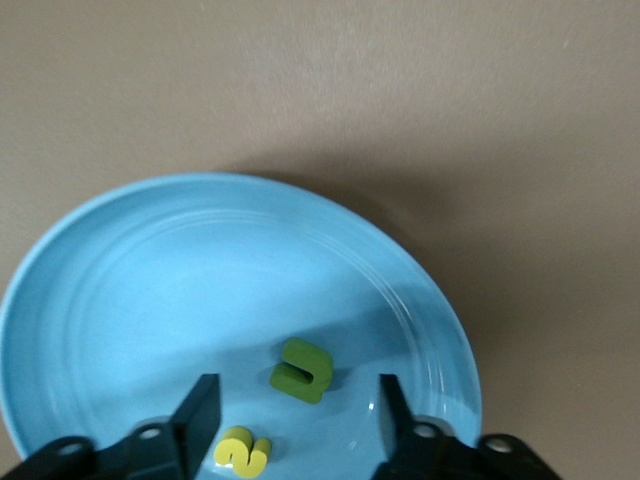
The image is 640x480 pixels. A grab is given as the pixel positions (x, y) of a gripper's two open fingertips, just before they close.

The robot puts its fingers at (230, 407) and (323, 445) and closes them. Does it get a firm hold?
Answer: No

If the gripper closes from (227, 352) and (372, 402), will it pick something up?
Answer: Yes

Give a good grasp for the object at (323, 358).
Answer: [[254, 348], [353, 388]]

